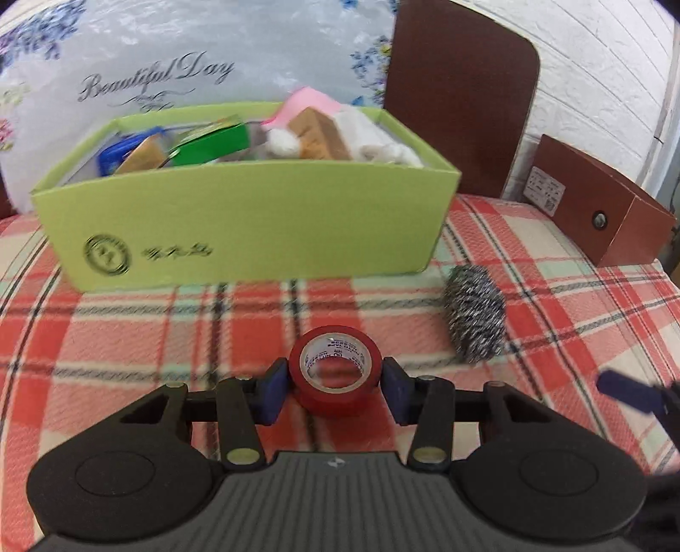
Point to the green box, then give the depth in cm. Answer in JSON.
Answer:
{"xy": [255, 225], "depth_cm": 17.9}

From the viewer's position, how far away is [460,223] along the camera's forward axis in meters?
0.308

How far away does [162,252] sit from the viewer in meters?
0.176

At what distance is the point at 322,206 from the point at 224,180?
5.8 centimetres

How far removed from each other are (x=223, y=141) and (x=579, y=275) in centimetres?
37.8

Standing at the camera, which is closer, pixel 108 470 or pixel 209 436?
pixel 108 470

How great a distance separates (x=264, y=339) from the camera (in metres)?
0.182

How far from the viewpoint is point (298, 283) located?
21.8 cm

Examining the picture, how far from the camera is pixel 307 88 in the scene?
25.8cm

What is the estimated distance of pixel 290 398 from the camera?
15.6 centimetres

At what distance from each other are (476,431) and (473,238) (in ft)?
0.652

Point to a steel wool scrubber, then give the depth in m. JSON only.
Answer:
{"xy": [474, 325], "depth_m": 0.181}

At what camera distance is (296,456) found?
61 mm

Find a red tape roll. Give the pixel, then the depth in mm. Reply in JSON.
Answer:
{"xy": [335, 374], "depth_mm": 164}

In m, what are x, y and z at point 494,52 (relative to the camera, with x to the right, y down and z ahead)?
(0.185, -0.275, 0.257)

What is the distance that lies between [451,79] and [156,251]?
1.105 ft

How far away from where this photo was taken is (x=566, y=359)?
20.0 centimetres

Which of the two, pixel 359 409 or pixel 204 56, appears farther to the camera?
pixel 204 56

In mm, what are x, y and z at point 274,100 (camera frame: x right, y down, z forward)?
(-60, -184, 268)

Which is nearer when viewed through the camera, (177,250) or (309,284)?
(177,250)
